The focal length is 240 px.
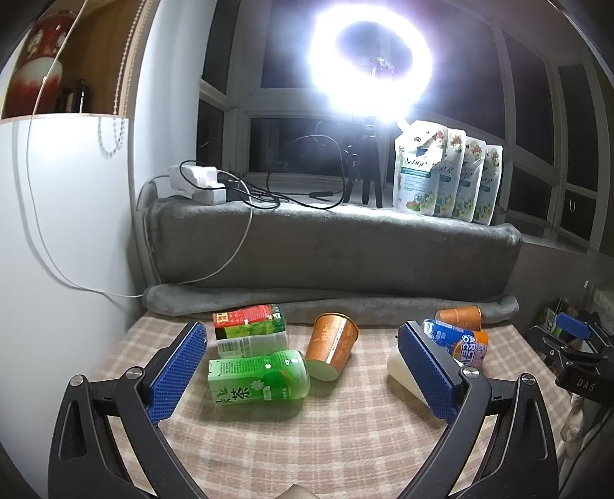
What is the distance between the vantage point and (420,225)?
0.390 meters

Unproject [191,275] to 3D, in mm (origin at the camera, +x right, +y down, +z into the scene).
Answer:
(-226, 42, 442)

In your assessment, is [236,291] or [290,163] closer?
[236,291]

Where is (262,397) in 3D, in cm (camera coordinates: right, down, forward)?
(-4.7, 16.5, 23.7)

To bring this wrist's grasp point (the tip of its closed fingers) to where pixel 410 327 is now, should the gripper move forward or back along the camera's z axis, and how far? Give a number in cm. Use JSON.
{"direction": "back", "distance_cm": 3.4}

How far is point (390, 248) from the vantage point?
40.6cm

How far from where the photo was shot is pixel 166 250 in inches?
16.32

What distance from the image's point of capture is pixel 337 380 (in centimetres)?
30.2

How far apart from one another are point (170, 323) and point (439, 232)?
1.741 feet

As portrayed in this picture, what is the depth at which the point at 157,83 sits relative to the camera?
35.5 centimetres

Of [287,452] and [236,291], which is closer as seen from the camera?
[287,452]

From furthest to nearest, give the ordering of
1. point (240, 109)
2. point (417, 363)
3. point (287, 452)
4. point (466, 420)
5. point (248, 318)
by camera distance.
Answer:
point (240, 109) → point (248, 318) → point (287, 452) → point (417, 363) → point (466, 420)

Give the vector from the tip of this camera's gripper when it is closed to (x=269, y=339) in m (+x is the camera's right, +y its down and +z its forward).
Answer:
(-0.043, 0.074, 0.160)

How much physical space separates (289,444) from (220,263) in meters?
0.332

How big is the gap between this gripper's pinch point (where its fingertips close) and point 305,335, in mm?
279

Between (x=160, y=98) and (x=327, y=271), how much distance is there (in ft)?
1.820

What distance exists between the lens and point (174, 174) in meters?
0.418

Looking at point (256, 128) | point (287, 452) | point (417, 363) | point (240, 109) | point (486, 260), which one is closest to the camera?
point (417, 363)

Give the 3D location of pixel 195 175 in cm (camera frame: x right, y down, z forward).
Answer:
(-19.1, -14.2, 37.3)

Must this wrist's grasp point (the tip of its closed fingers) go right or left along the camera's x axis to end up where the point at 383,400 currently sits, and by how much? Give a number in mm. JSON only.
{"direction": "right", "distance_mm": 109}

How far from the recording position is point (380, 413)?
245 mm

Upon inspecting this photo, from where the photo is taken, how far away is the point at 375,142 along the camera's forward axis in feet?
1.437

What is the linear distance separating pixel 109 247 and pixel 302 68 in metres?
1.102

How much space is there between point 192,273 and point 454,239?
525mm

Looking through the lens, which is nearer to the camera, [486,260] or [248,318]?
[248,318]

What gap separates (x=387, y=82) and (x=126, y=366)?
71.8 cm

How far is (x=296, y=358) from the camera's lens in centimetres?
26.1
